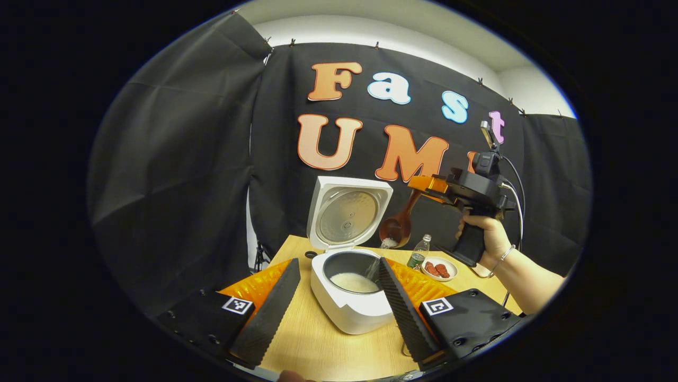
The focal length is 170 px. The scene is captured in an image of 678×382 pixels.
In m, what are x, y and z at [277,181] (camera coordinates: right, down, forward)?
(-0.355, -0.075, 0.930)

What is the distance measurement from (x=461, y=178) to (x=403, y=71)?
942 millimetres

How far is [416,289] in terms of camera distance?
8.8 cm

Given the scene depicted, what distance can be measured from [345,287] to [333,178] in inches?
14.98

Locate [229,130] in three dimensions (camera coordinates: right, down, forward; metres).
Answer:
(-0.534, -0.349, 0.648)

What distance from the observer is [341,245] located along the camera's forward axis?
0.511m

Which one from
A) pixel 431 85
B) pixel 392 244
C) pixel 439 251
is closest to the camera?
pixel 392 244

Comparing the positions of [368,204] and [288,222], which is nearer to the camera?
[368,204]

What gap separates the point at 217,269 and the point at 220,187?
510mm

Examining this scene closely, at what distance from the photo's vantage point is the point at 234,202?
2.658 ft

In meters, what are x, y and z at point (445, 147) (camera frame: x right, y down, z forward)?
(0.582, -0.281, 0.762)

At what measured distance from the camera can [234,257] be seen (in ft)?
2.758

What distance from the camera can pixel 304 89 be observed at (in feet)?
2.458

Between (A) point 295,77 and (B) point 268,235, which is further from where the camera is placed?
(B) point 268,235

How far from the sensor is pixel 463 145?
749 millimetres

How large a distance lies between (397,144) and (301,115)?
0.523m

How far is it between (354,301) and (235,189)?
834 mm

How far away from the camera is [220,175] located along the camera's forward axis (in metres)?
0.669

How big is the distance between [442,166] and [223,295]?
39.01 inches

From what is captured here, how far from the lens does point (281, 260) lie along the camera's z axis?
620mm

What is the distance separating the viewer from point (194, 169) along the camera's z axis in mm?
494

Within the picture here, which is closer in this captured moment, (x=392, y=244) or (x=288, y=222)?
(x=392, y=244)

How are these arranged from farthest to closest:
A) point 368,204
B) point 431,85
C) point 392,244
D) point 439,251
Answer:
1. point 439,251
2. point 431,85
3. point 368,204
4. point 392,244
